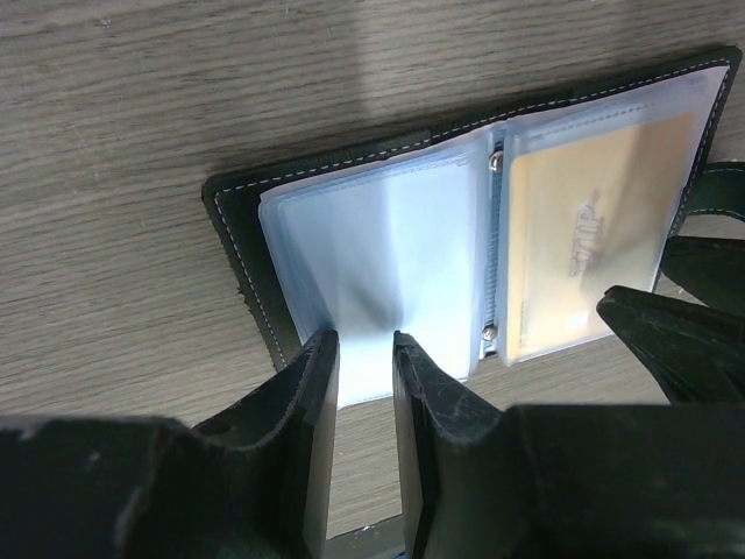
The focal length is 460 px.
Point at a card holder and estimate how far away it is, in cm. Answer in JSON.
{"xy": [374, 239], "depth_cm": 12.7}
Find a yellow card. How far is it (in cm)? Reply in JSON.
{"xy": [594, 200], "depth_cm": 14.2}
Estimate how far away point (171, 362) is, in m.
0.14
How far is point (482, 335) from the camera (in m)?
0.17
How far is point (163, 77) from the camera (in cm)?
9.7
